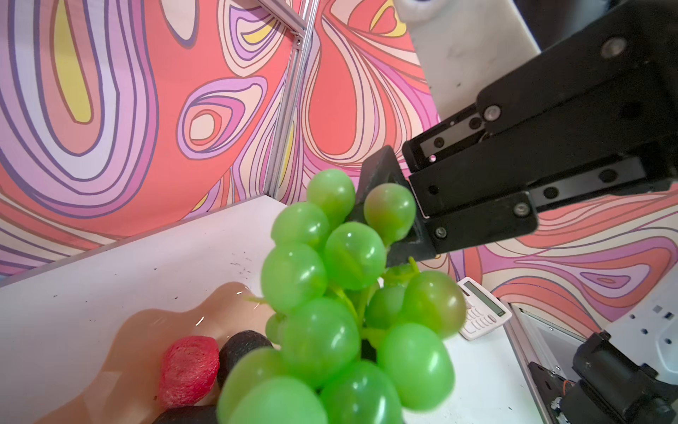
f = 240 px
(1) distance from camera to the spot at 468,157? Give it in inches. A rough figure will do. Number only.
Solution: 5
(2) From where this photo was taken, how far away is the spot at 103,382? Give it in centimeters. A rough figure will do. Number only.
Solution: 19
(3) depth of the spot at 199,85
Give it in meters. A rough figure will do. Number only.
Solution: 0.47
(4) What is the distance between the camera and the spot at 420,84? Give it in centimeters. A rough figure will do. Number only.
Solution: 60
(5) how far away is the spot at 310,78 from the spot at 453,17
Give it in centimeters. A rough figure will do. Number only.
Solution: 65
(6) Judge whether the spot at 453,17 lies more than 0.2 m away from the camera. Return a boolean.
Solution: False
